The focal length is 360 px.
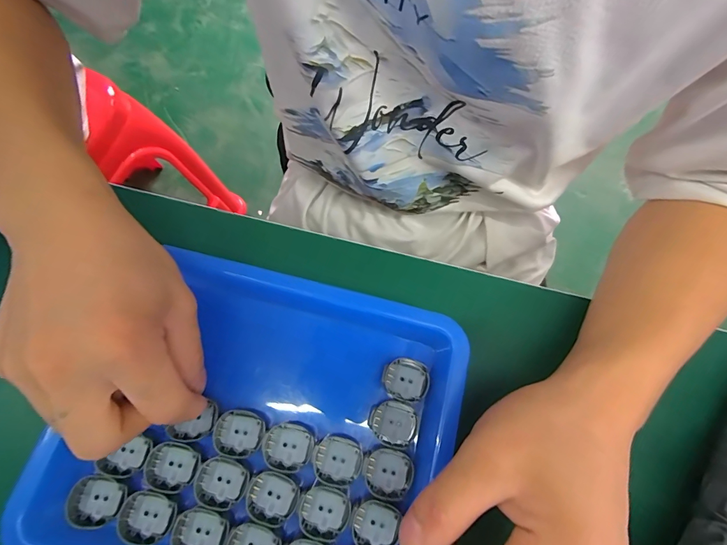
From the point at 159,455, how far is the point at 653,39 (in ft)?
1.099

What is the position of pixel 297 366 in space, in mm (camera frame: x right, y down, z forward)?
(-44, 63, 239)

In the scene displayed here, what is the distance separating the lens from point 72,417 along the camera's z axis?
154 millimetres

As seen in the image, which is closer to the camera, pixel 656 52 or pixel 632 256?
pixel 656 52

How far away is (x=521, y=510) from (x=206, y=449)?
0.556ft

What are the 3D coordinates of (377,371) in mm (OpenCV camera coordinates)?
(9, 64, 233)

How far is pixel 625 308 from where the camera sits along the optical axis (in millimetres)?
195

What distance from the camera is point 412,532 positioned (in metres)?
0.155

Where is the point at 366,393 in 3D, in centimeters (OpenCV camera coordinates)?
(0.2, 7.7, 22.8)

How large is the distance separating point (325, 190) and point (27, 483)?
1.008 feet

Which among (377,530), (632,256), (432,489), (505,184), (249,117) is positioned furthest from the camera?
(249,117)

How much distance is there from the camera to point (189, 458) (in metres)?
0.208

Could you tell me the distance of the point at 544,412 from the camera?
162 millimetres

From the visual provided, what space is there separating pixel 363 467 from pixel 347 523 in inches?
1.13

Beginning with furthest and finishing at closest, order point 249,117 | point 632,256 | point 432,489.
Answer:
point 249,117 → point 632,256 → point 432,489

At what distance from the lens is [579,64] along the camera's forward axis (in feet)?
0.586

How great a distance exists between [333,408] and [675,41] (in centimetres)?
26.3

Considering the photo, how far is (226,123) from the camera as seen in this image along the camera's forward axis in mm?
1072

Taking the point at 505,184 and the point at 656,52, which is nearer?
the point at 656,52

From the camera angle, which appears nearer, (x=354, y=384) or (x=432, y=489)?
(x=432, y=489)

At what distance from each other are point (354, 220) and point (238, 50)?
1.123 metres

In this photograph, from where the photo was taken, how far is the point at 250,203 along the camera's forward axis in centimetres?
104.3

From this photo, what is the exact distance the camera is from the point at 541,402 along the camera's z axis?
0.168 m
